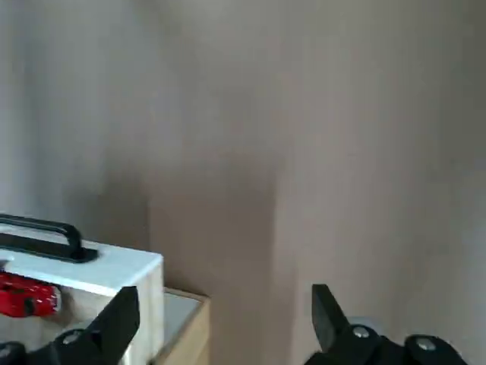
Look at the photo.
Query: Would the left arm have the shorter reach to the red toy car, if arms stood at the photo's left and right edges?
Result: yes
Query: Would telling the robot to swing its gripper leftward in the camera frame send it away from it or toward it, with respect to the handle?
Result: toward it
